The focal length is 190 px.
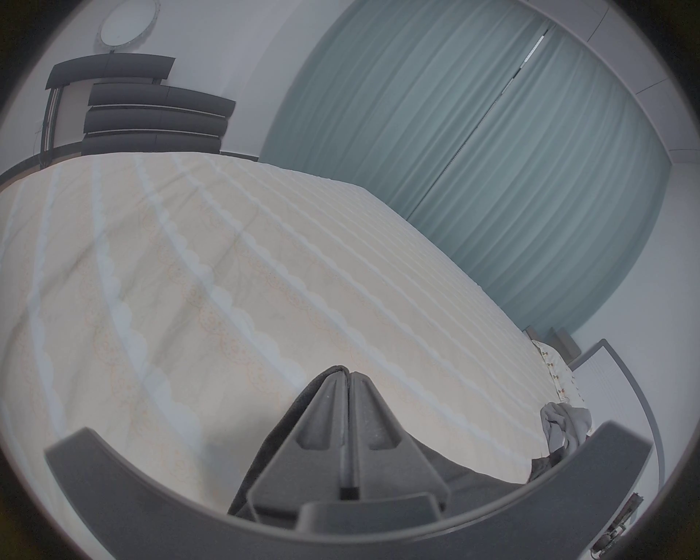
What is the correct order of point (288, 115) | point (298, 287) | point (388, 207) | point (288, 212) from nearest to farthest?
1. point (298, 287)
2. point (288, 212)
3. point (388, 207)
4. point (288, 115)

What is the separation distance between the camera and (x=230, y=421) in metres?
0.09

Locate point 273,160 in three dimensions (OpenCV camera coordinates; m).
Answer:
(-0.781, -1.231, 1.680)

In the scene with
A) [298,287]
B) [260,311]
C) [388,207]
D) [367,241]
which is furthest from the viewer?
[388,207]

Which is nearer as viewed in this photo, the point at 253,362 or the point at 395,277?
the point at 253,362

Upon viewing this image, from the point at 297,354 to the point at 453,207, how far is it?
1.38 meters

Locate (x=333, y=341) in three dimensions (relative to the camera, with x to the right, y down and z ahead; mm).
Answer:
(-15, 59, 177)

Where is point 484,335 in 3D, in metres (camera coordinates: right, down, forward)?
(0.366, 0.149, 0.432)

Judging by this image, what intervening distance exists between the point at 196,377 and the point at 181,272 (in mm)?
94

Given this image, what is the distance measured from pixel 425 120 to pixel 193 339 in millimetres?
1609

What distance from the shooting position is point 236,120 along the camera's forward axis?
3.920ft

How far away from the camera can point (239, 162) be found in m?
0.39

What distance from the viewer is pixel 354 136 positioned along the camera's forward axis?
1.28m

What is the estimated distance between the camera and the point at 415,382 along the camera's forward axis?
19.1cm

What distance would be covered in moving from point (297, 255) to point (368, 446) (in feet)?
0.74

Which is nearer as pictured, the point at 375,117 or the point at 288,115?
the point at 375,117

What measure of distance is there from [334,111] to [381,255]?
160.6cm

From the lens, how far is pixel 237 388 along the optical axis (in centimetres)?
10.4

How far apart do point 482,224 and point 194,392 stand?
1.49 meters

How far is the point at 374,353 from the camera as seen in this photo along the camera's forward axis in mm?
194

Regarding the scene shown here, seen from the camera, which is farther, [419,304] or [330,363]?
[419,304]

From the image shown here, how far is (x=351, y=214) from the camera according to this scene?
1.705ft

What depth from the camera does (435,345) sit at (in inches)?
10.50
